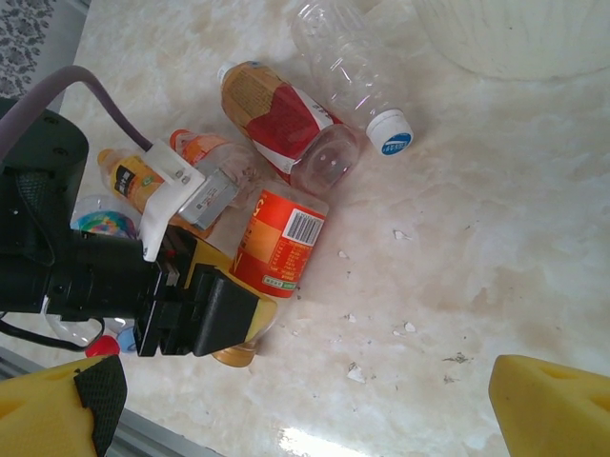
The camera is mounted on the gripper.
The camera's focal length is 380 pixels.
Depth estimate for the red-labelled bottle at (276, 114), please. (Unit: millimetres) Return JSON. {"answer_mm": 310}
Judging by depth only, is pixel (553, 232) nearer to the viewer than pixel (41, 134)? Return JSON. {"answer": false}
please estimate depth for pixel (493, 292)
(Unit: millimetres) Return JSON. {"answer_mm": 258}
